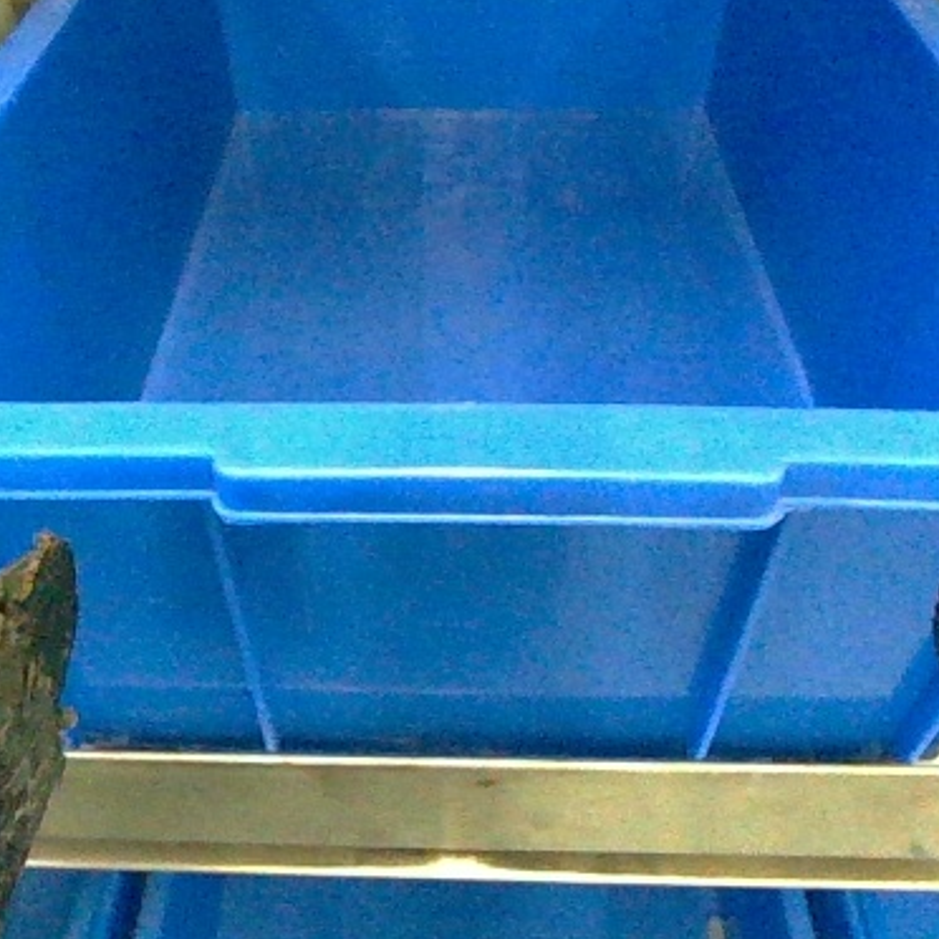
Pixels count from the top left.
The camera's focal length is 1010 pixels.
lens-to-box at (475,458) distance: 7.9 inches
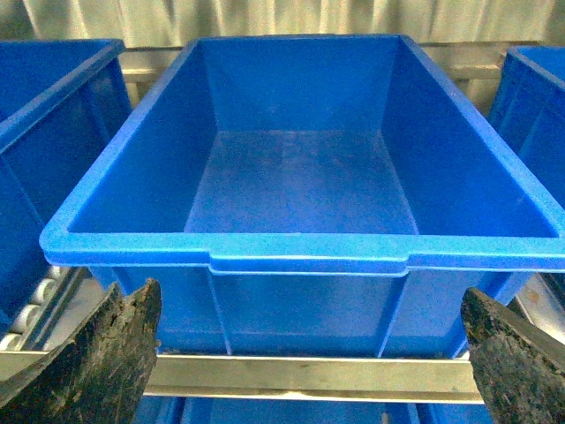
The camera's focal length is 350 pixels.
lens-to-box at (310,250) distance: 8.2 inches
